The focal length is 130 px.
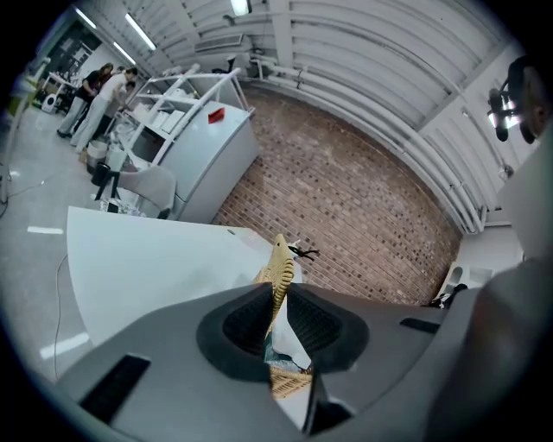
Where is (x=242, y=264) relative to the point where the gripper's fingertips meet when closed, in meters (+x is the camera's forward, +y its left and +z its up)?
(0.410, 0.157, -0.136)

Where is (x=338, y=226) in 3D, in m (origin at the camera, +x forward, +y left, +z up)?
(1.296, -0.628, -0.076)

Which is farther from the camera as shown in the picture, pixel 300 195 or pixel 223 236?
pixel 300 195

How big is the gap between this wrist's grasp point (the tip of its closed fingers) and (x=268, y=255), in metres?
0.778

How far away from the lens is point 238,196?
1.418 meters

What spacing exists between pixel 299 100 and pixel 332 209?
62.69 inches

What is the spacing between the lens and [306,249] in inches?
51.66

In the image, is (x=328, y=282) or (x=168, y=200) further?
(x=328, y=282)

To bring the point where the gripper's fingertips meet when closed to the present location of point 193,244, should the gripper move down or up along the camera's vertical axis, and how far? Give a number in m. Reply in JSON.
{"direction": "down", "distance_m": 0.035}

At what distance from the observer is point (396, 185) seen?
49.33 inches

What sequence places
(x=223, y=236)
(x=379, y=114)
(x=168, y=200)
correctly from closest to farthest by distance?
1. (x=223, y=236)
2. (x=168, y=200)
3. (x=379, y=114)

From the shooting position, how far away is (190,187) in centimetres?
85.5

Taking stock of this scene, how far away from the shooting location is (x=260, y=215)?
138.1 cm

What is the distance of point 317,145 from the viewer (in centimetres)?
137.7

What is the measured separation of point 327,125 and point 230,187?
55.72 inches

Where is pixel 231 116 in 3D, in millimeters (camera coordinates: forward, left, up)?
(846, 371, 811)

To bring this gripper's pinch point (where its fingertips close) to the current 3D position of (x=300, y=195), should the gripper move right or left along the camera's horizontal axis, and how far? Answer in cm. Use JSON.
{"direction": "right", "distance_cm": 22.5}

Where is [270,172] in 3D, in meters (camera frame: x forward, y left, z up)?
(1.404, 0.081, 0.525)

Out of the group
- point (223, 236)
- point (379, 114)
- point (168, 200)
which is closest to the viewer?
point (223, 236)

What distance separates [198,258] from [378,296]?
6.010ft

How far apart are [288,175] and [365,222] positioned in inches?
39.07

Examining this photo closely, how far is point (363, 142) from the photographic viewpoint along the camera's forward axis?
1.328m

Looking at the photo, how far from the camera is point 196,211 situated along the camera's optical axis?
104.9 cm

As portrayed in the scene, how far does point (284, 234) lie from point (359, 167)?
45.08 inches

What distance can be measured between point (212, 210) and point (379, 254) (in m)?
1.875

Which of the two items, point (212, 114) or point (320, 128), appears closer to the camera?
point (212, 114)

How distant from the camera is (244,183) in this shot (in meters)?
1.422
